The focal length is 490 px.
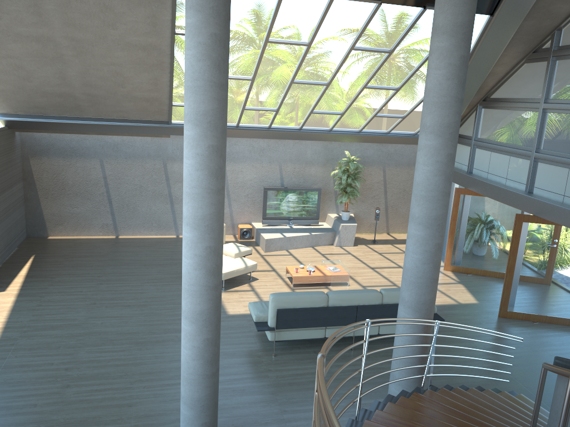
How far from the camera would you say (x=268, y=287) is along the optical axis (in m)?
9.92

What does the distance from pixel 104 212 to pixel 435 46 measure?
32.6ft

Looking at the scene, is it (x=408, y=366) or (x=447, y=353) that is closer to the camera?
(x=408, y=366)

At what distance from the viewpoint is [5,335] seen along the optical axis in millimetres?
7426

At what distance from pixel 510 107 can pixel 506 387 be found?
5661 mm

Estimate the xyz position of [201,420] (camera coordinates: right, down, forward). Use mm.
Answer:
(-826, 2054, 4902)

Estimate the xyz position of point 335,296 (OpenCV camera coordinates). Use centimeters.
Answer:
(75, 124, 738)

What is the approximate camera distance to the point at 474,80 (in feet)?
32.5

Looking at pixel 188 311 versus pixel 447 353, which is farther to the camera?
pixel 447 353

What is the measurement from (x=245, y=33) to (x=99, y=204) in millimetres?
6497

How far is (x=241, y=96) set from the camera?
33.3ft

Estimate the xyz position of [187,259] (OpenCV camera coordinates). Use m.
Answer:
(-0.90, 0.42, 4.55)

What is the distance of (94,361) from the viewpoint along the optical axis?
6.87m

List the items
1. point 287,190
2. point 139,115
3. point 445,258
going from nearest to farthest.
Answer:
point 139,115
point 445,258
point 287,190

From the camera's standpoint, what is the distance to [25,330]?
7.61 m

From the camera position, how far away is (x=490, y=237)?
11.2 metres

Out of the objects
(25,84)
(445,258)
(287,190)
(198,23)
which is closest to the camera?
(198,23)

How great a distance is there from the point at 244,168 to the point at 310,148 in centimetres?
189

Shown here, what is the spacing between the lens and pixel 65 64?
873 cm

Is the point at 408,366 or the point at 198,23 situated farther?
the point at 408,366

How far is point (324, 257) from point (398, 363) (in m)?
6.63

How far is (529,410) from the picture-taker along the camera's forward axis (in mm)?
5896

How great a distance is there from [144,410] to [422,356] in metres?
3.31
